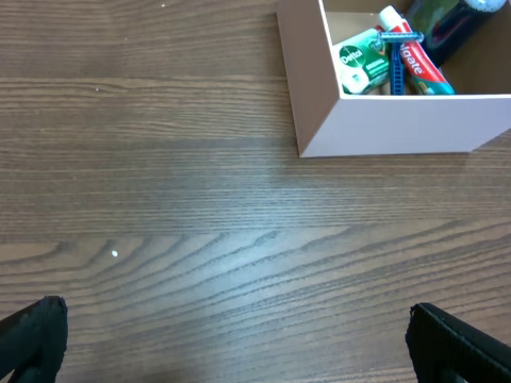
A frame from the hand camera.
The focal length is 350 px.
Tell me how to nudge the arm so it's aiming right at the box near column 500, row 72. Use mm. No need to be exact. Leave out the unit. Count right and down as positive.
[240, -33]

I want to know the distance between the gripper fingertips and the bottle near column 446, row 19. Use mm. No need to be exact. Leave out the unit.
355

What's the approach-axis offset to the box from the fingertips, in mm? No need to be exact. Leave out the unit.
262

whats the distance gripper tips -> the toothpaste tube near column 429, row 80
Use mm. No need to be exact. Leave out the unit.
341

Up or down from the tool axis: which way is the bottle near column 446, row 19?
up

